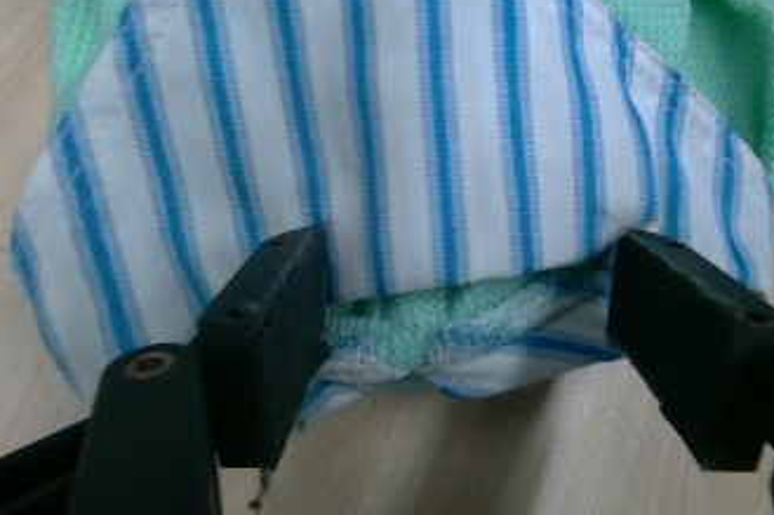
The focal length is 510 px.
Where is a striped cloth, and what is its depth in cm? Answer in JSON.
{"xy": [410, 99], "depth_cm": 8.3}
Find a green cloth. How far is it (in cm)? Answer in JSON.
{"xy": [704, 17], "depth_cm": 12.4}
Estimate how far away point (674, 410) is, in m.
0.076
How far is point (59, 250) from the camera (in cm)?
8.9
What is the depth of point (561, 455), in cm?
11.2
